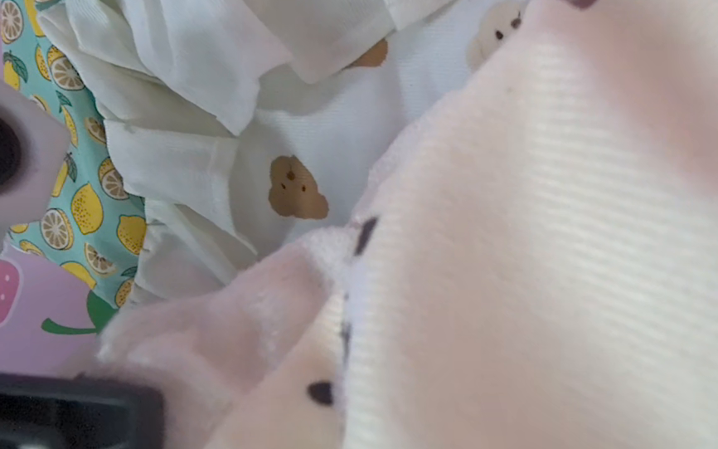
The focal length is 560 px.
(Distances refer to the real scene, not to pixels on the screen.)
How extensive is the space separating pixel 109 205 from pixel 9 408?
0.231 metres

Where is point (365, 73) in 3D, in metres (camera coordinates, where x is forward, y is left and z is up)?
(0.272, -0.005, 0.065)

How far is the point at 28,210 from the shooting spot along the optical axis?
15.5 centimetres

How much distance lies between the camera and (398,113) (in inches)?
10.91

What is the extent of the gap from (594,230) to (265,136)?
10.18 inches

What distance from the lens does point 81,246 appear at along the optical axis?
32.9cm

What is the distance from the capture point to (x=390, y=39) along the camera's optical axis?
268 millimetres

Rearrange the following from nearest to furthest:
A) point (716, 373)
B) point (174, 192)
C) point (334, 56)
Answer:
point (716, 373) → point (334, 56) → point (174, 192)

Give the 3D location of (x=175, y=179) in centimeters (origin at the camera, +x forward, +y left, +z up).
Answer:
(29.6, 8.5, 1.9)

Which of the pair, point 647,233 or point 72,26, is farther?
point 72,26

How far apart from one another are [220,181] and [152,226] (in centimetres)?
5.4

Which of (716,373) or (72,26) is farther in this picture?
(72,26)

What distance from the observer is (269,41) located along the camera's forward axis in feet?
0.782

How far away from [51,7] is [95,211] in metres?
0.089

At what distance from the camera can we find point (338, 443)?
7.6cm

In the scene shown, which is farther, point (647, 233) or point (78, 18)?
point (78, 18)

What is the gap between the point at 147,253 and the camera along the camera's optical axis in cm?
32.3

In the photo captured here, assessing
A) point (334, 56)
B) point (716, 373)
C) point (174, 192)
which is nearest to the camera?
point (716, 373)

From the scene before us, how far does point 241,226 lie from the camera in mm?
324

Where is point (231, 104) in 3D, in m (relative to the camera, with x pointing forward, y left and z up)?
(0.259, 0.051, 0.046)

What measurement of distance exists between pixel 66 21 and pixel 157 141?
60mm

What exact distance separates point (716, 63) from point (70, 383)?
0.099 metres

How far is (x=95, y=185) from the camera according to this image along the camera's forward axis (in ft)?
1.037
